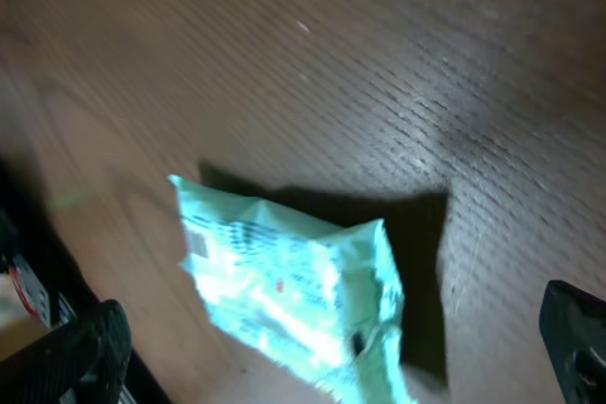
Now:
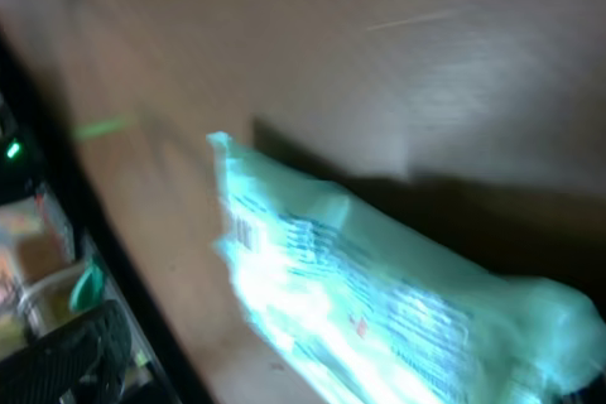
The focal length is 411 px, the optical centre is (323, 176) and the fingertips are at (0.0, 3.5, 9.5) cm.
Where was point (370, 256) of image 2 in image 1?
[277, 232]
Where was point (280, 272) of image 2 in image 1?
[227, 267]
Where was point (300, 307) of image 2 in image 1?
[243, 289]
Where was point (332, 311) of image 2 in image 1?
[264, 284]
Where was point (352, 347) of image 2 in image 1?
[278, 303]
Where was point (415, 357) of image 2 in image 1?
[311, 289]
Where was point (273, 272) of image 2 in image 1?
[222, 269]
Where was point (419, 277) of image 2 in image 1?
[304, 234]
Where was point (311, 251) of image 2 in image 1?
[243, 243]
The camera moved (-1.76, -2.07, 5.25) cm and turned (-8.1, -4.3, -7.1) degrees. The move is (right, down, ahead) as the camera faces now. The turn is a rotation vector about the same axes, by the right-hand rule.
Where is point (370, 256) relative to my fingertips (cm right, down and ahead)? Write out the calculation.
Same point in image 1: (277, 232)
Lens distortion: small
With the camera's turn undone = (277, 232) rotated by (8.1, 4.3, 7.1) degrees = (305, 169)
Parallax in y = 169 - 256 = -87 px
Pixels from centre = 169 - 176 = -7 px
Depth = (focal length * move down - pixels from centre * move ahead) / parallax = (411 * (-2.07) - (-7) * 5.25) / (-87) = (-850.77 - (-36.75)) / (-87) = -814.02 / (-87) = 9.4 cm
Right of the camera = (x - centre x) * depth / focal length = (370 - 323) * 9.4 / 411 = 1.1 cm
Down from the camera = (y - centre y) * depth / focal length = (256 - 176) * 9.4 / 411 = 1.8 cm
From the fingertips = (right, down, depth) - fingertips = (1.1, 1.8, 9.4) - (0.0, 3.5, 9.5) = (1.1, -1.7, -0.1) cm
Between the fingers? maybe
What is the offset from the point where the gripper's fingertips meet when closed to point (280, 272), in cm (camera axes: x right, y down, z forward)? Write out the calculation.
Same point in image 1: (227, 267)
Lens distortion: small
With the camera's turn undone = (227, 267) rotated by (8.1, 4.3, 7.1) degrees = (254, 197)
Parallax in y = 197 - 272 = -75 px
Pixels from centre = 197 - 176 = 21 px
Depth = (focal length * move down - pixels from centre * move ahead) / parallax = (411 * (-2.07) - 21 * 5.25) / (-75) = (-850.77 - 110.25) / (-75) = -961.02 / (-75) = 12.8 cm
Right of the camera = (x - centre x) * depth / focal length = (280 - 323) * 12.8 / 411 = -1.3 cm
Down from the camera = (y - centre y) * depth / focal length = (272 - 176) * 12.8 / 411 = 3.0 cm
From the fingertips = (right, down, depth) - fingertips = (-1.3, 3.0, 12.8) - (0.0, 3.5, 9.5) = (-1.3, -0.5, 3.3) cm
Between the fingers? no
